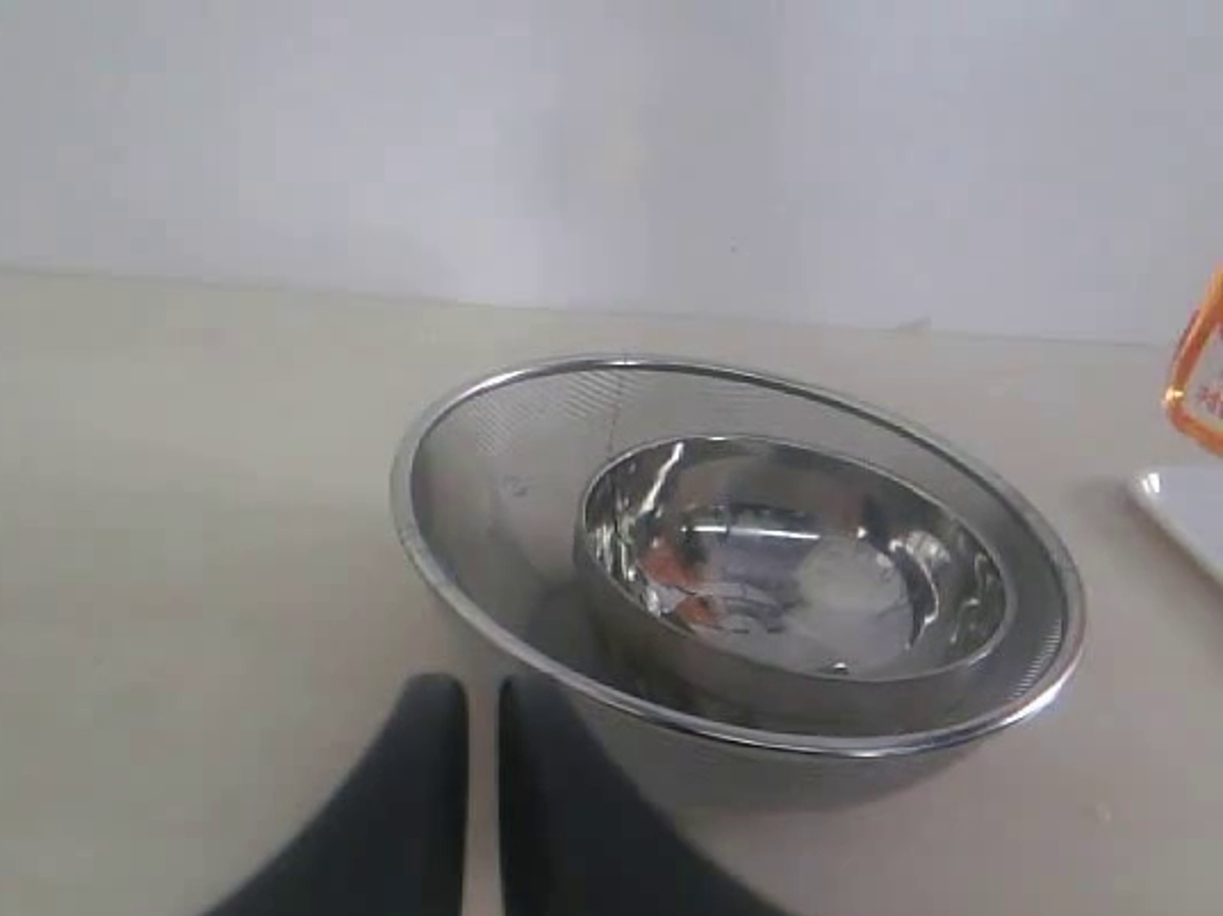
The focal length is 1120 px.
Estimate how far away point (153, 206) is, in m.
0.643
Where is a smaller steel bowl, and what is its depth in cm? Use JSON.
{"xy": [780, 579], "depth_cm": 31.8}
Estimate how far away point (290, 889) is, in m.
0.074
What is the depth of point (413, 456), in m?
0.297
